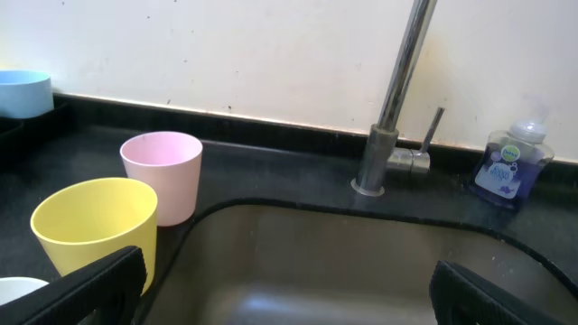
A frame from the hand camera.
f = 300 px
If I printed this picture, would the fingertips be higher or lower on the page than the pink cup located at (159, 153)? lower
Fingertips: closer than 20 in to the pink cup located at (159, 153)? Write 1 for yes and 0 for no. 1
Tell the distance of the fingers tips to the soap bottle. 15.3 in
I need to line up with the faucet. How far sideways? 3.9 in right
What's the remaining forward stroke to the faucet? 9.4 in
